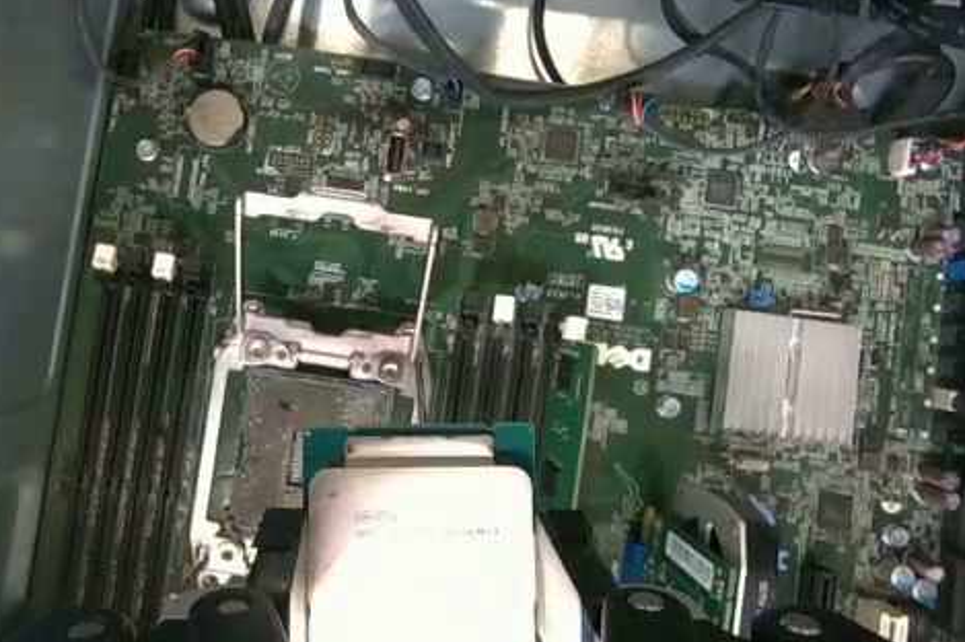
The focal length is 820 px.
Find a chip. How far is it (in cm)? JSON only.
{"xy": [721, 184], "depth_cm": 28.8}
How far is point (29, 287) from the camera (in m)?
0.26
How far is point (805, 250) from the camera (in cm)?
28.6
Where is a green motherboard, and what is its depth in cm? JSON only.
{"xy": [712, 322], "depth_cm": 28.5}
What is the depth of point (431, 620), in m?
0.15
